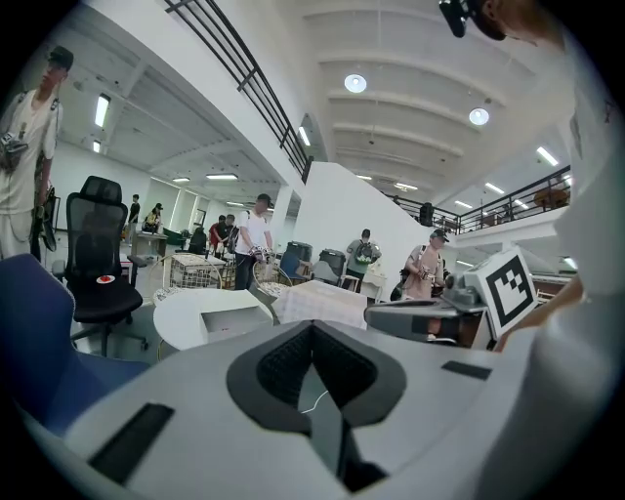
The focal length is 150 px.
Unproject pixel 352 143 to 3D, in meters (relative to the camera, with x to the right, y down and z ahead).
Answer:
(1.790, -4.702, 5.594)

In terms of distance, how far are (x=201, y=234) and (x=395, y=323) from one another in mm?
4438

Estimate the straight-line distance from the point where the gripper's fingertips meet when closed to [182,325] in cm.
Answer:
57.8

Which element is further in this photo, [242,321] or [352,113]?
[352,113]

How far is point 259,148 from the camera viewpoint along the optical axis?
6.925ft

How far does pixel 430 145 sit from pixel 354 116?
10.265 feet

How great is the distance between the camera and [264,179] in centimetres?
397.3

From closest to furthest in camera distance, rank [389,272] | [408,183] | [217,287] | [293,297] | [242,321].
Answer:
[242,321] < [293,297] < [217,287] < [389,272] < [408,183]

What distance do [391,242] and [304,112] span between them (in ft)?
14.742

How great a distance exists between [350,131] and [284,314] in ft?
22.361

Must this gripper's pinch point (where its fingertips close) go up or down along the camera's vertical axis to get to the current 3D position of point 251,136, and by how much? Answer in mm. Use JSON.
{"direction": "up", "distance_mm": 1796}

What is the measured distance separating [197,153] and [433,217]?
804.9 centimetres

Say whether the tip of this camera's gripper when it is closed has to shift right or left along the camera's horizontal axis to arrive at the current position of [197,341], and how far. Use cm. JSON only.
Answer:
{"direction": "left", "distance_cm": 37.0}

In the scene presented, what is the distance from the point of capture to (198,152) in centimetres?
249.0

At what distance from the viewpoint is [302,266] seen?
3.096 m

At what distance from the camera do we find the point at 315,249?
393.7 centimetres

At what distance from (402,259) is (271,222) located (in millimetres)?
3485

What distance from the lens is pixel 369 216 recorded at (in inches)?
148.88

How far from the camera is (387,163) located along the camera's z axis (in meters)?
6.161

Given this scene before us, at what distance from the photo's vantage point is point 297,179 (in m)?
3.659

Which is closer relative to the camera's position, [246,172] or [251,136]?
[251,136]

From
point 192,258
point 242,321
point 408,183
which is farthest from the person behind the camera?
point 408,183

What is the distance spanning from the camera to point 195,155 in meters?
2.533

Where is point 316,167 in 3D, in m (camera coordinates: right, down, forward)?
(0.164, -2.548, 4.258)

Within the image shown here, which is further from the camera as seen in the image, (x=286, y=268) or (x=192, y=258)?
(x=286, y=268)

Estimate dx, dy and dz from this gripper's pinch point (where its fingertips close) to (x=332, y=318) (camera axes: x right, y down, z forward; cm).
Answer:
(14.2, 45.0, 88.5)

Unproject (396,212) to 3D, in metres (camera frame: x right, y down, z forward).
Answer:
(2.344, -1.006, 3.663)
